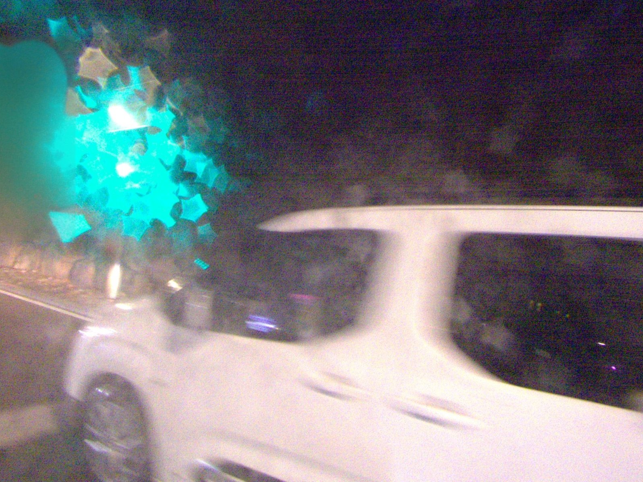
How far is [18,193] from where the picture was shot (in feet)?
36.0

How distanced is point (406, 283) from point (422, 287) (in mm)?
82

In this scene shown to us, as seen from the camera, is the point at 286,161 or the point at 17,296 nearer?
the point at 17,296

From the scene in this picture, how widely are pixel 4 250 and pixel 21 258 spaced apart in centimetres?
101

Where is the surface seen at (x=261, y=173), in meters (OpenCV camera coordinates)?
(-1.71, -1.85, 11.31)

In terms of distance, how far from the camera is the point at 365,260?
1739 mm

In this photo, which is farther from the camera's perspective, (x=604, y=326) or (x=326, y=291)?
(x=326, y=291)

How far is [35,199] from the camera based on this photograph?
10369mm

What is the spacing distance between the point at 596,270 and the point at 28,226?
1246 cm

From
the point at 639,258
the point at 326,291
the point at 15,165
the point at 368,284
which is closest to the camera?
the point at 639,258

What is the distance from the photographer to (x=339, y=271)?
1.77 m

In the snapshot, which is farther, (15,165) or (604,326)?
(15,165)

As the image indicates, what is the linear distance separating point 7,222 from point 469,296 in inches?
523

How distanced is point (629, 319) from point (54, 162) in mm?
21474

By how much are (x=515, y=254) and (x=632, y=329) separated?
0.39 metres

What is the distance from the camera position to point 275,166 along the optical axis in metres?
11.3

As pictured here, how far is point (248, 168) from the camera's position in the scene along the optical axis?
466 inches

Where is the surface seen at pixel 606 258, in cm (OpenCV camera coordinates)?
(92, 6, 133)

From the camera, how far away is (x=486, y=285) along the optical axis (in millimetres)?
1458

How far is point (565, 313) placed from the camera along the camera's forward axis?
1.35m

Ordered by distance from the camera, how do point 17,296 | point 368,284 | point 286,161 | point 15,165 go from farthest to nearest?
point 15,165 > point 286,161 > point 17,296 > point 368,284

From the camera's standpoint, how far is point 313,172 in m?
10.9

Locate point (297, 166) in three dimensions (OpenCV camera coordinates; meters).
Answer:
(-0.71, -2.06, 11.41)
